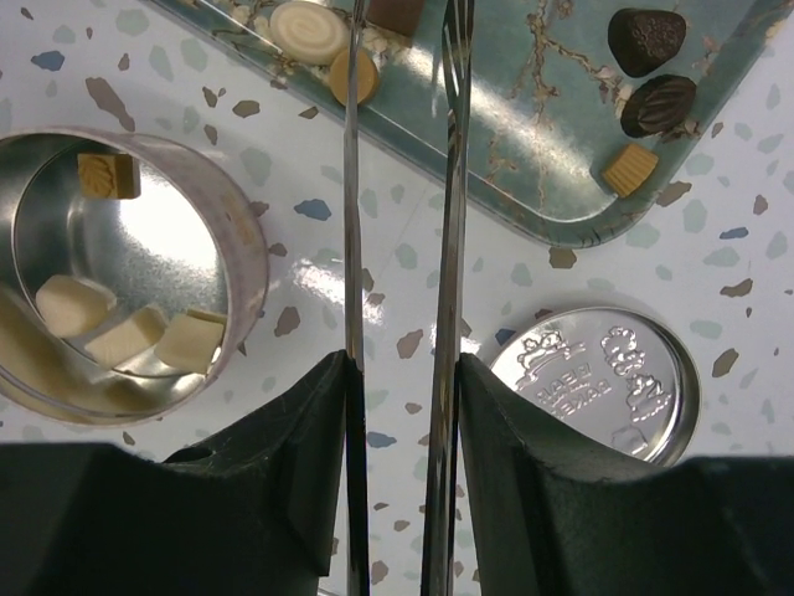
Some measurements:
To avoid the round tin at (608, 371), does the gripper go right or left? -> left
How should the gripper move sideways to line up with the tray at (550, 86): to the left or to the right? -> right
Determine whether the round tin at (608, 371) is down or up from the tray at (550, 86) in the image. -> down
